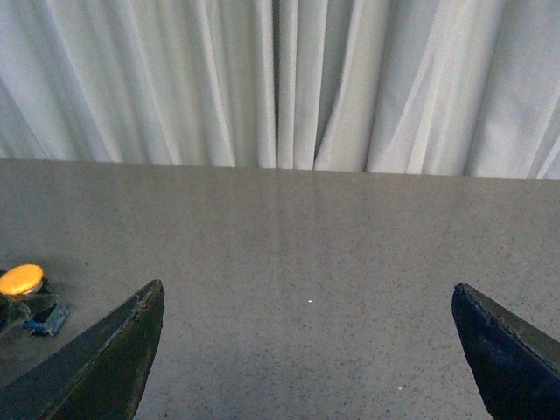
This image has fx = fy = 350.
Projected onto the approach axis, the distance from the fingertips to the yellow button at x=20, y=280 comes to 19 centimetres.
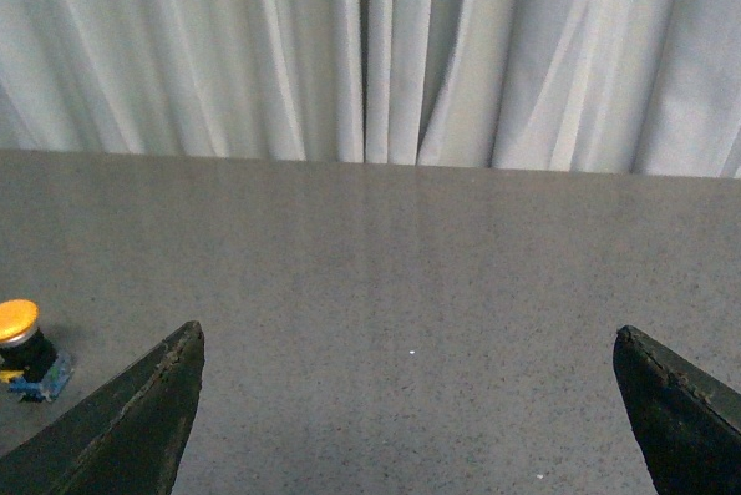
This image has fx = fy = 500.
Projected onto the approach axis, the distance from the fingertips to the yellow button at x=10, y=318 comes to 19 centimetres.
